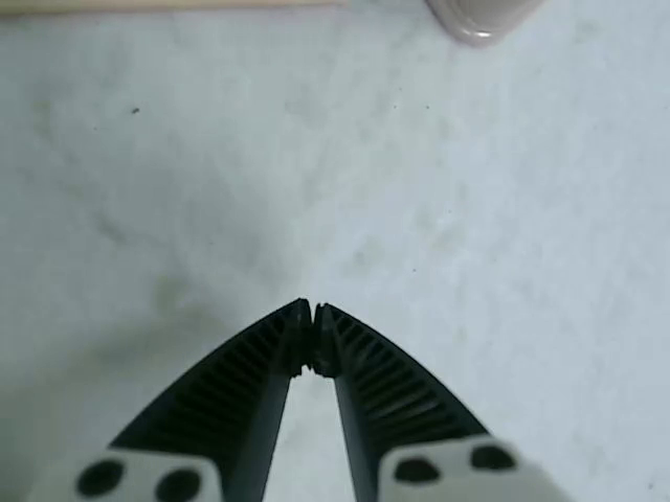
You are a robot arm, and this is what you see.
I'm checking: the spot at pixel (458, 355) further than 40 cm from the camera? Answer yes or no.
no

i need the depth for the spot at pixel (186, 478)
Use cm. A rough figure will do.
about 7 cm

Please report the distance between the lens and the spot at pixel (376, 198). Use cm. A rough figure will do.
about 18 cm

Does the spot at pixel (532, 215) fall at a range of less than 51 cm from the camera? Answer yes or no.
yes

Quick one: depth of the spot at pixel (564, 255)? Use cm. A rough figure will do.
about 22 cm

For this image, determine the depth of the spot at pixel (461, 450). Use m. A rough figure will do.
about 0.08 m

